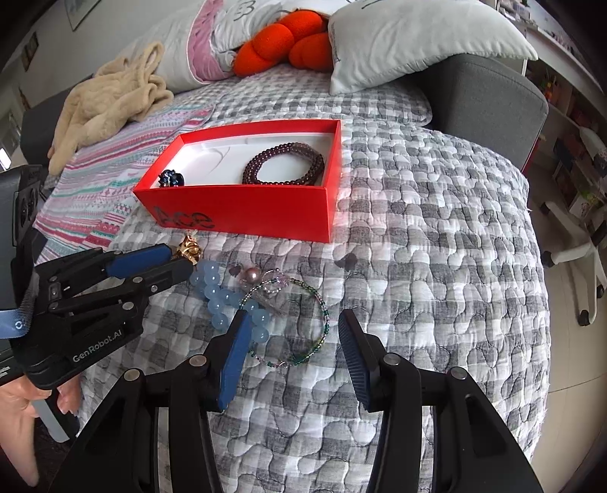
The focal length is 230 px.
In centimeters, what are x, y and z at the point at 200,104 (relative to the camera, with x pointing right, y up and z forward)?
(-29.0, 45.8, 54.9)

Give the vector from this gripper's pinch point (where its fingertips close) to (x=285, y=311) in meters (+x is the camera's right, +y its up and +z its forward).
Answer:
(-0.009, -0.001, 0.026)

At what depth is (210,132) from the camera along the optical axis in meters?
0.210

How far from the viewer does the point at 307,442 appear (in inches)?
4.14

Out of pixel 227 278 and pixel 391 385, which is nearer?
pixel 391 385

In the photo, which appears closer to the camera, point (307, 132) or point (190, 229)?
point (307, 132)

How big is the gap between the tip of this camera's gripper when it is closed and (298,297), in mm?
31

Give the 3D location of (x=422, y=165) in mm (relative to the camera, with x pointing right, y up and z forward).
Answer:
(135, 97, 210)

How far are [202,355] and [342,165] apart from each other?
21.6cm

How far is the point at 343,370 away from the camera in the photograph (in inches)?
5.02

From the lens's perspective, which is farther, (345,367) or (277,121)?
(277,121)

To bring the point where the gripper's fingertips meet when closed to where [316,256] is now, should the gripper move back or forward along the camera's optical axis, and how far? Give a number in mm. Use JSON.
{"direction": "forward", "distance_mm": 44}

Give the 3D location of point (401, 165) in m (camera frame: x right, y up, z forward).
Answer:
(0.111, 0.096, 0.215)

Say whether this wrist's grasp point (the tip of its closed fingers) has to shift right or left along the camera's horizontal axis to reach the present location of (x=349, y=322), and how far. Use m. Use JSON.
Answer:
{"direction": "right", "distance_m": 0.023}

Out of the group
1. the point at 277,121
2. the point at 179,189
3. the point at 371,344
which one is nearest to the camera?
the point at 371,344

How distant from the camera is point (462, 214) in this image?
17.3 centimetres

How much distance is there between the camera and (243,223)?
0.596 feet

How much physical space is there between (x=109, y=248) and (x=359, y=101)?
1.482 ft

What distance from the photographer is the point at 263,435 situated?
0.110 m

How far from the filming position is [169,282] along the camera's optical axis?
14.9 centimetres

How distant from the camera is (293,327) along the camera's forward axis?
5.85 inches

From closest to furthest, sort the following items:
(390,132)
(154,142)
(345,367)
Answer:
(345,367) → (390,132) → (154,142)

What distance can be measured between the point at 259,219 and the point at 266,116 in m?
0.239

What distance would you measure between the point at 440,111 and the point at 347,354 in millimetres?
402

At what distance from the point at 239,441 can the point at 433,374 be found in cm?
12.0

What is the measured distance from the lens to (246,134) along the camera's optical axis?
205 millimetres
